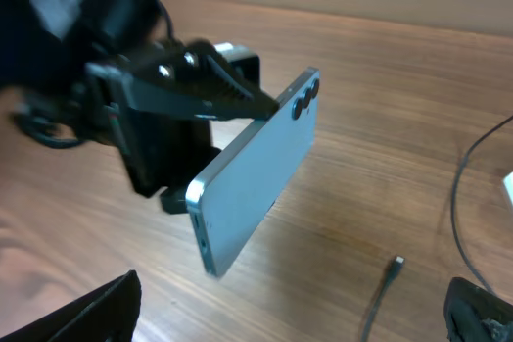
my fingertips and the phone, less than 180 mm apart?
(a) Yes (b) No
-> a
